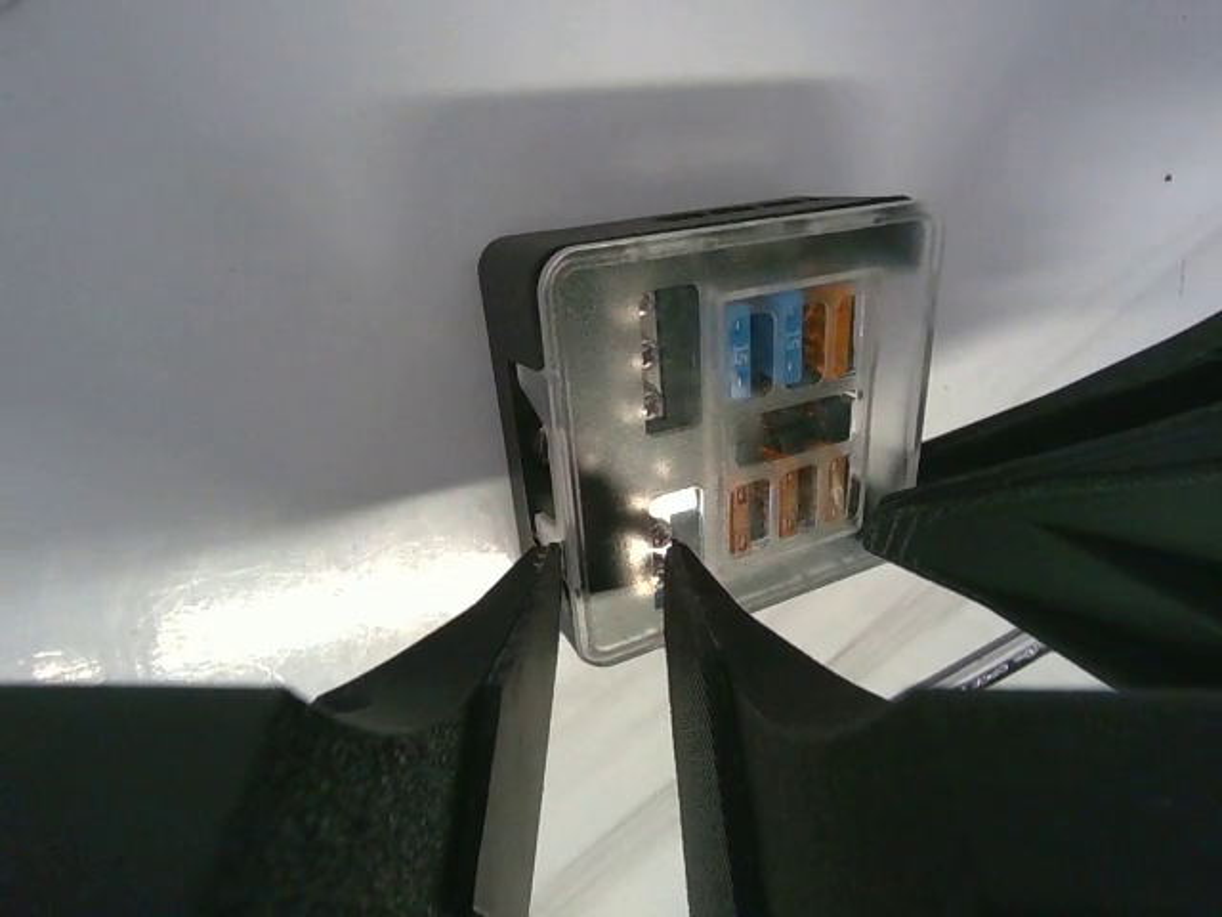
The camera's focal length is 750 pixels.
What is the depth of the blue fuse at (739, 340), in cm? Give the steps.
Physical size ≈ 1.9 cm
Edges: (737, 300), (742, 398)
Size in the image = √((742 − 737)² + (398 − 300)²) = 98 px
Depth = focal length × physical size / size in the image = 750 × 1.9 / 98 = 14.5 cm
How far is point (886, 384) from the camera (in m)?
0.16
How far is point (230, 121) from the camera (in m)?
0.13
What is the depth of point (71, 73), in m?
0.12
